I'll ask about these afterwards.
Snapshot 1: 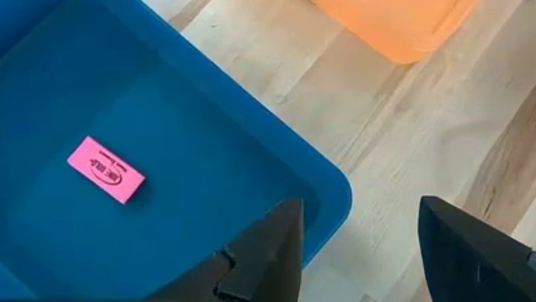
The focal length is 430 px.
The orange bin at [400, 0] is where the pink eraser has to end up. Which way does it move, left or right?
right
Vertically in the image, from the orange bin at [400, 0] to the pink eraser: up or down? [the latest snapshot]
down
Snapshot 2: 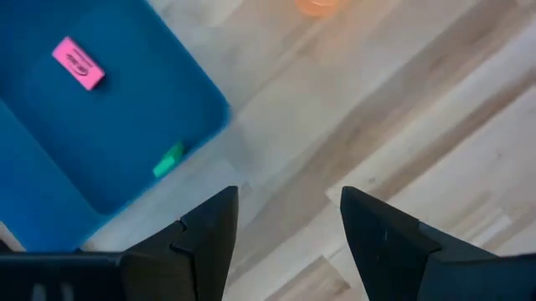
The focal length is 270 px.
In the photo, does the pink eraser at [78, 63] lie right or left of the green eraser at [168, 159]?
left
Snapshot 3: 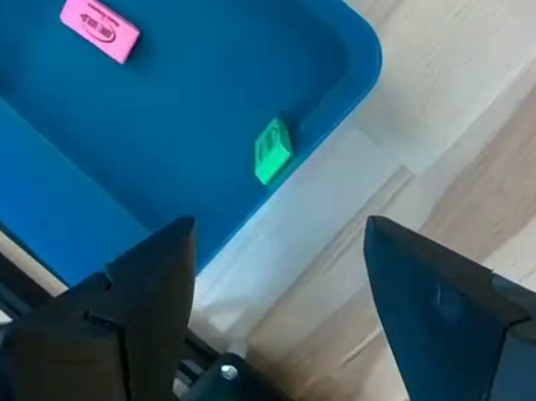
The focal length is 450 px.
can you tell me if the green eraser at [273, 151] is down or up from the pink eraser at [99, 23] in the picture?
down
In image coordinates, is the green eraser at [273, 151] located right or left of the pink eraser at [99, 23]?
right
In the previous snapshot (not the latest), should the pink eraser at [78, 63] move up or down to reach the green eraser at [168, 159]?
down
